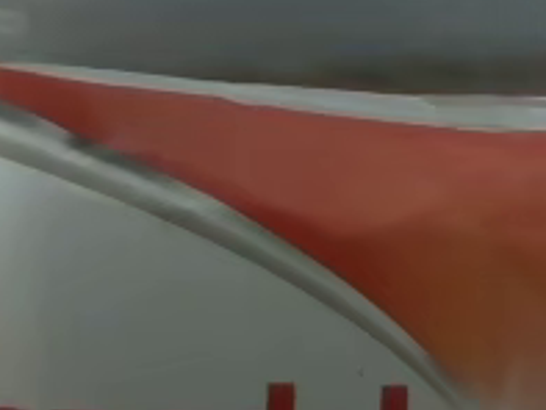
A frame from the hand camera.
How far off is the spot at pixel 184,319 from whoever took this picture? 6.6 centimeters or so.
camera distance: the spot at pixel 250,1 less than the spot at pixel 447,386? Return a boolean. false
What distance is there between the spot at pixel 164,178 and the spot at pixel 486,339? Just about 2.7 centimeters.
